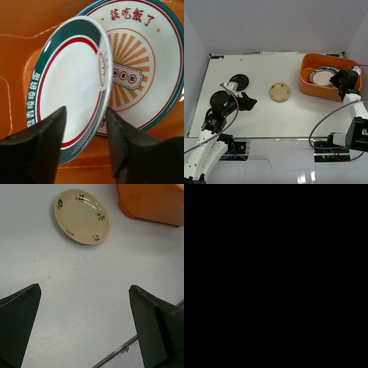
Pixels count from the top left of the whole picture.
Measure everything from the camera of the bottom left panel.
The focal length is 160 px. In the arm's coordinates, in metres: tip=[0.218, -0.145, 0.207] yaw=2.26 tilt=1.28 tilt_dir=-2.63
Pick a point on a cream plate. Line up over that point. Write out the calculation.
Cream plate: at (82, 216)
Where the gripper would land: (37, 309)
Gap right in the image ≈ 0.082 m
Gap up in the image ≈ 0.233 m
Image right, in the arm's axes = (cos(yaw), sin(yaw)) = (cos(2.26), sin(2.26)) = (-0.636, 0.772)
Image up, in the arm's axes = (-sin(yaw), cos(yaw)) = (-0.772, -0.636)
Move = gap right × image right + gap up × image up = 0.082 × (-0.636, 0.772) + 0.233 × (-0.772, -0.636) = (-0.232, -0.085) m
Target = tip + move = (0.218, -0.145) + (-0.232, -0.085) = (-0.014, -0.230) m
Distance to move = √((-0.232)² + (-0.085)²) = 0.247 m
Lined up before moving (within 0.02 m)? 0.247 ≥ 0.02, so no
